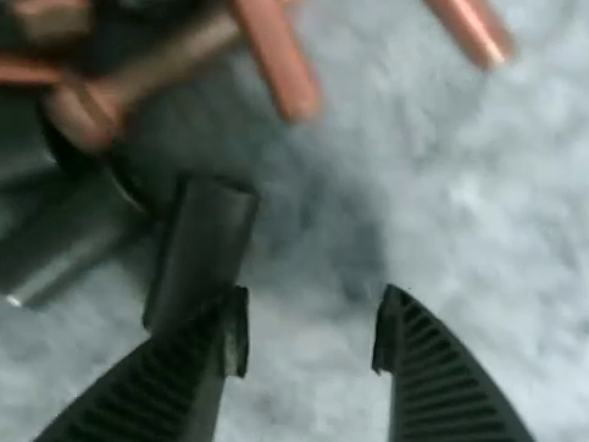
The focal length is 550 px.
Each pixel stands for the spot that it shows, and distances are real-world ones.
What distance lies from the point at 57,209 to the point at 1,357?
1.72 inches

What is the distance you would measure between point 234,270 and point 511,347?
0.067 metres

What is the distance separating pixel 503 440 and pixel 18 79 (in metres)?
0.112

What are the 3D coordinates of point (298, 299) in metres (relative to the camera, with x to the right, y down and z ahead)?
(0.001, 0.018, 0.128)

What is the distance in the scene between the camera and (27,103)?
11.1 centimetres

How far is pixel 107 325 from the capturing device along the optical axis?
12.9 centimetres

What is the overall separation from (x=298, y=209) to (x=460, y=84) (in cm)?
4.5

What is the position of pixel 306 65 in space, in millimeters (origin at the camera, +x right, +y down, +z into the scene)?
(2, -30, 104)

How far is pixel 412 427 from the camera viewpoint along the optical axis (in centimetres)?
8.7

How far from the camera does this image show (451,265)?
127mm

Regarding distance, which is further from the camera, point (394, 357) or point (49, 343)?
point (49, 343)

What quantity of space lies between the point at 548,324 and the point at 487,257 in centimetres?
2.2

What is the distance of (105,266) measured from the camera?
0.126 m

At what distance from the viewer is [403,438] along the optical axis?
0.085 m

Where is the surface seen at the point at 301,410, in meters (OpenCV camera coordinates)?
(0.002, 0.045, 0.132)

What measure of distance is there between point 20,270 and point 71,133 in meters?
0.030

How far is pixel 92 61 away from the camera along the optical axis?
0.119m

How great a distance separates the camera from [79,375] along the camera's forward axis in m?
0.130

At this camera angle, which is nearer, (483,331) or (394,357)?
(394,357)

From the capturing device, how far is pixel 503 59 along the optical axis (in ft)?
0.380

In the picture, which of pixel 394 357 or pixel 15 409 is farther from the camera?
pixel 15 409
